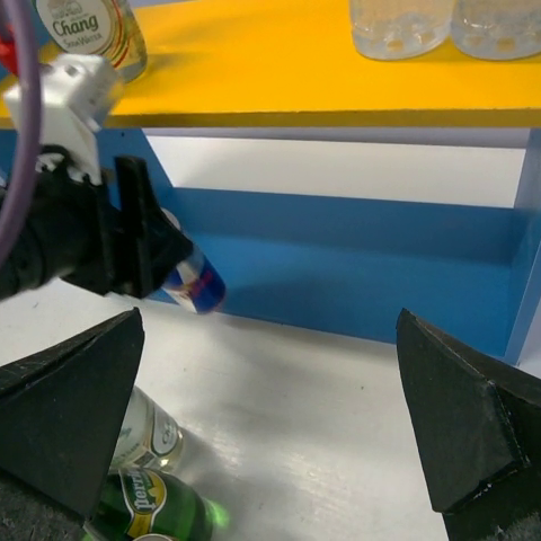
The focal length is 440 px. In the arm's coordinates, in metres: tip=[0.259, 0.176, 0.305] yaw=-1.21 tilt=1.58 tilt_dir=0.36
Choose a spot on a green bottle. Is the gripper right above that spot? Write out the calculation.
Green bottle: at (144, 500)
Where the gripper would land: (369, 512)
Error right in the picture ≈ -0.142 m
Error up in the picture ≈ -0.012 m (as if seen from straight overhead; perspective puts the point's pixel above the landing spot)
Picture right, in the arm's axes = (cos(yaw), sin(yaw)) = (cos(-1.21), sin(-1.21)) = (0.353, -0.936)
Picture up, in the arm's axes = (-sin(yaw), cos(yaw)) = (0.936, 0.353)
Move = error right × picture right + error up × picture up = -0.142 × (0.353, -0.936) + (-0.012) × (0.936, 0.353) = (-0.061, 0.129) m
Target = tip + move = (0.259, 0.176) + (-0.061, 0.129) = (0.198, 0.305) m
Distance to move = √((-0.061)² + 0.129²) = 0.143 m
Lined up (within 0.02 m)? 0.143 ≥ 0.02, so no
